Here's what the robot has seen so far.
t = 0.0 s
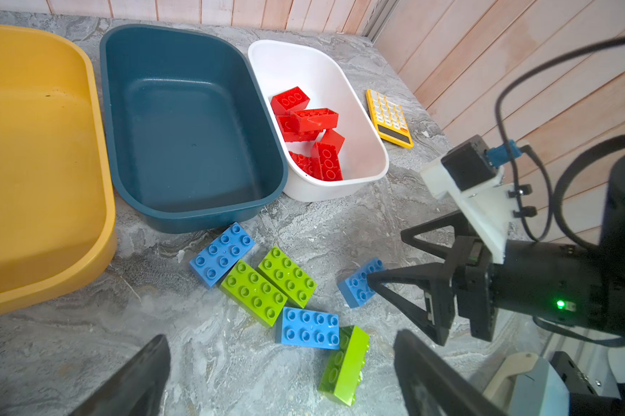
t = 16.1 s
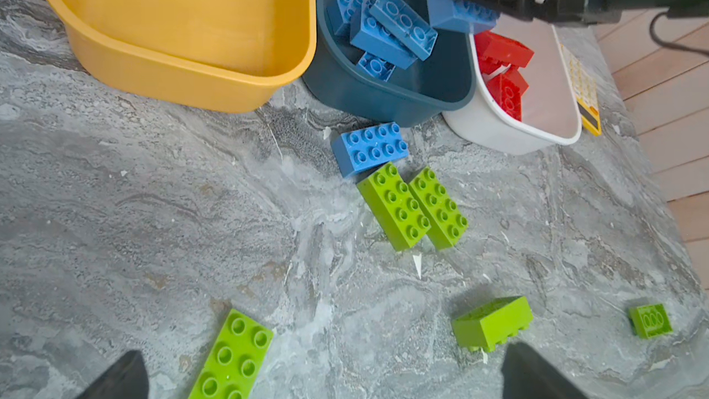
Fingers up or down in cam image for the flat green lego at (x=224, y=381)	Down.
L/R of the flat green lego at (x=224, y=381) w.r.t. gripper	Left.
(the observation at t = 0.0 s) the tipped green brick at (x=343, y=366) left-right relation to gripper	Right.
